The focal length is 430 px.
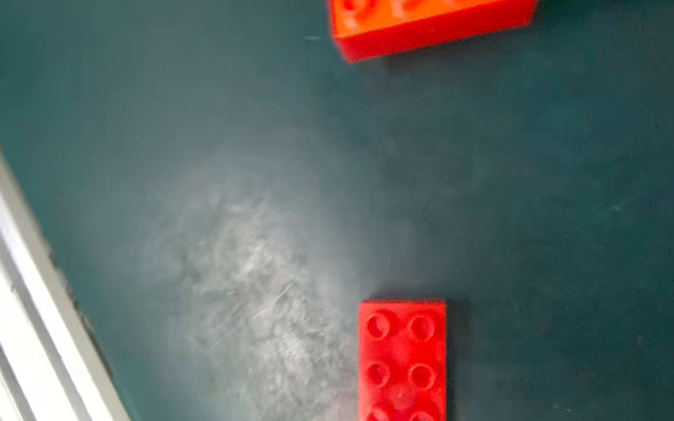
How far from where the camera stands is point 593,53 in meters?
0.172

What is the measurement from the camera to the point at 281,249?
189 mm

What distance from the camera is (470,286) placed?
171 mm

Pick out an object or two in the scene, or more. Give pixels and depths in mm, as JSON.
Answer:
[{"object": "loose red brick", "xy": [403, 395], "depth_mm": 152}]

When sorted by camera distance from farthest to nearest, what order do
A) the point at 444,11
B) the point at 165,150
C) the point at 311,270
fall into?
the point at 165,150 → the point at 311,270 → the point at 444,11

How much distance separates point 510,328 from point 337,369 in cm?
7.2

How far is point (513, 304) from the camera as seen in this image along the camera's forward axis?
6.56 inches

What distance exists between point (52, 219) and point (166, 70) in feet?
0.304

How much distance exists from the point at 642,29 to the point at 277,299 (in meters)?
0.172

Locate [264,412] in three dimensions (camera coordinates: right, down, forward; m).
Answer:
(-0.033, 0.085, 0.182)

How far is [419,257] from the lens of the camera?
0.176 meters

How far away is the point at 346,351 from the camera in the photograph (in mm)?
178

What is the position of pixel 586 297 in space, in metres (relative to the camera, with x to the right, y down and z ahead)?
(0.095, 0.032, 0.162)

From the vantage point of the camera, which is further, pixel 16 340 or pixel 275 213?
pixel 16 340

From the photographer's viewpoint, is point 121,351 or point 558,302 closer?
point 558,302

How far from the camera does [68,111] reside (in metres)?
0.221

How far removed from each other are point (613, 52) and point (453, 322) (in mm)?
113

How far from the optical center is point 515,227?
0.170 m
